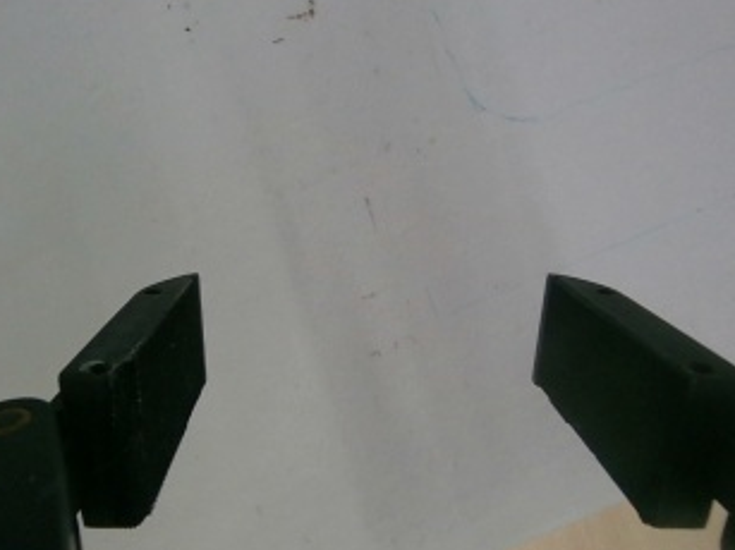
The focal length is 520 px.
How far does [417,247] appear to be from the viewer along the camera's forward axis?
24.9 centimetres

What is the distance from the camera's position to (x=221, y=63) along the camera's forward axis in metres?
0.233

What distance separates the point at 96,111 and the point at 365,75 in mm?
123

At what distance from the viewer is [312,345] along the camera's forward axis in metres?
0.241

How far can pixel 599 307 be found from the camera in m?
0.090

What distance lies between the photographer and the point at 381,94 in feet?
0.807

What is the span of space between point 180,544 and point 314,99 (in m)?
0.215

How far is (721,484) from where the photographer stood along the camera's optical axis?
73 millimetres

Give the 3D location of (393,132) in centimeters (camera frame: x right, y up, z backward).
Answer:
(1.2, 6.7, -24.7)

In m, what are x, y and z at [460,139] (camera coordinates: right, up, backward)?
(0.044, 0.064, -0.253)

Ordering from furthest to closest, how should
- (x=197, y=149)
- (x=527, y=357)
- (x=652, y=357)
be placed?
1. (x=527, y=357)
2. (x=197, y=149)
3. (x=652, y=357)

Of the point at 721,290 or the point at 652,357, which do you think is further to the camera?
the point at 721,290

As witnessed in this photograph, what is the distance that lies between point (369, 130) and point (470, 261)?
7.8 centimetres

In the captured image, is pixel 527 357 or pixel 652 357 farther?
pixel 527 357

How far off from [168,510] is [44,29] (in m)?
0.225

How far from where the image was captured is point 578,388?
9.4 cm

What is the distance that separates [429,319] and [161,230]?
13.1 cm

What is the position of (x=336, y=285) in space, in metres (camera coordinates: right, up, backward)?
(-0.015, -0.005, -0.243)

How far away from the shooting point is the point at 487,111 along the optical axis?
0.255m

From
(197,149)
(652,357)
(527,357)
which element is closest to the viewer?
(652,357)

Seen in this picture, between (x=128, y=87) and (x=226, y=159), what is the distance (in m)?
0.054

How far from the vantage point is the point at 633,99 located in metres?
0.268

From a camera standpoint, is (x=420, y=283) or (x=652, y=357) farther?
(x=420, y=283)
